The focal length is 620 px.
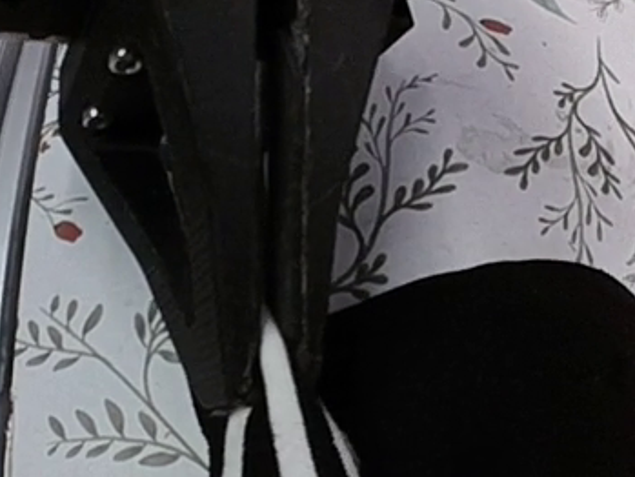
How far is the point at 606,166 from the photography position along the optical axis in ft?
0.555

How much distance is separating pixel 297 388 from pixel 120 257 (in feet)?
0.239

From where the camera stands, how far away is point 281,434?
0.091 metres

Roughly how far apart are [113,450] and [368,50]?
9.6cm

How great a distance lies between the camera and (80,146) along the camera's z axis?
125mm

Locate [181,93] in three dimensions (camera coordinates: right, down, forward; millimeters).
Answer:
(-20, -22, 90)

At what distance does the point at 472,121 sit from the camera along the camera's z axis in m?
0.178

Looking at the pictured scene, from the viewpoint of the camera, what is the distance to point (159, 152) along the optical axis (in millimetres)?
128

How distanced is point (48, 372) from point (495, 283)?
10.7 centimetres

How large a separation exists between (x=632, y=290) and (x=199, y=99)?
0.118m

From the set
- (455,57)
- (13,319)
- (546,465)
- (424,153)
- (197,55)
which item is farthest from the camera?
(455,57)

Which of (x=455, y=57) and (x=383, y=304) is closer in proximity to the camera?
(x=383, y=304)

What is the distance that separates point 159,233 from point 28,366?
50 millimetres

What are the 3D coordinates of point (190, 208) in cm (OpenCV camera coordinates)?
(-2.0, -0.5, 9.6)

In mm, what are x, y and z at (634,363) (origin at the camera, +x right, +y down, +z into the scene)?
(73, 28, 129)

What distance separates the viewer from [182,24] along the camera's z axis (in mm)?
88

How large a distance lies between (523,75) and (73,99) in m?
0.139

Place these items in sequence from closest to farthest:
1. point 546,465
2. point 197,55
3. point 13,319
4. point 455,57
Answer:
point 197,55 < point 546,465 < point 13,319 < point 455,57

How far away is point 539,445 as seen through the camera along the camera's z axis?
11.8cm

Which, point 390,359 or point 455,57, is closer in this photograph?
point 390,359

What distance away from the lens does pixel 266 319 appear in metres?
0.102

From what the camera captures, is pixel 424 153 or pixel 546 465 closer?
pixel 546 465

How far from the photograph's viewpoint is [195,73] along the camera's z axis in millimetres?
90
